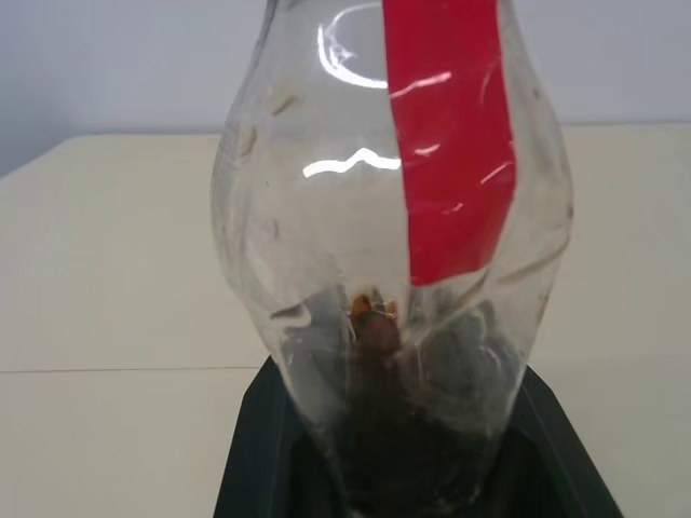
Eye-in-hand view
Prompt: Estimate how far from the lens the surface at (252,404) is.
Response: roughly 70 millimeters

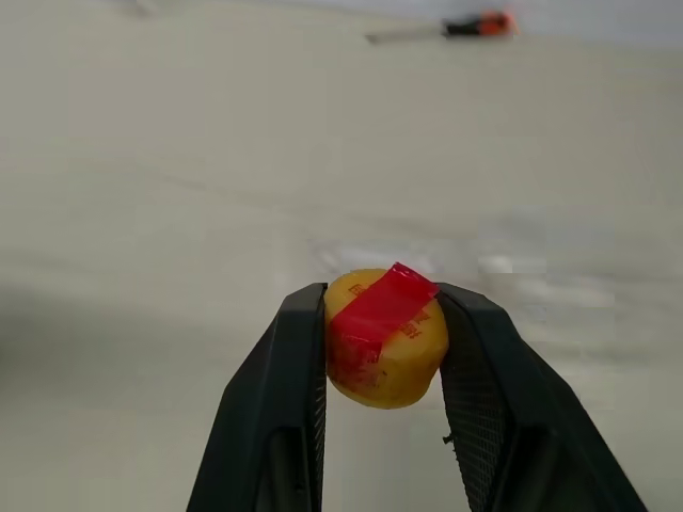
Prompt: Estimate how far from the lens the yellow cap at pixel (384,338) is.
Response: roughly 76 millimeters

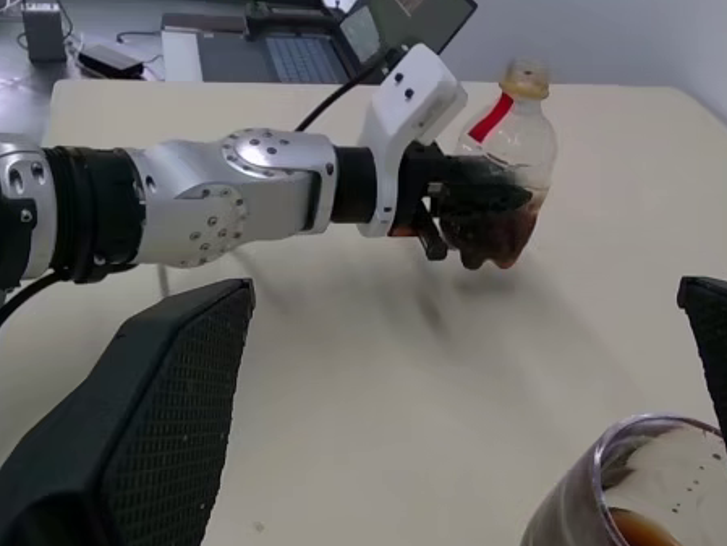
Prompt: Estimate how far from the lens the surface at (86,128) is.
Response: roughly 582 millimeters

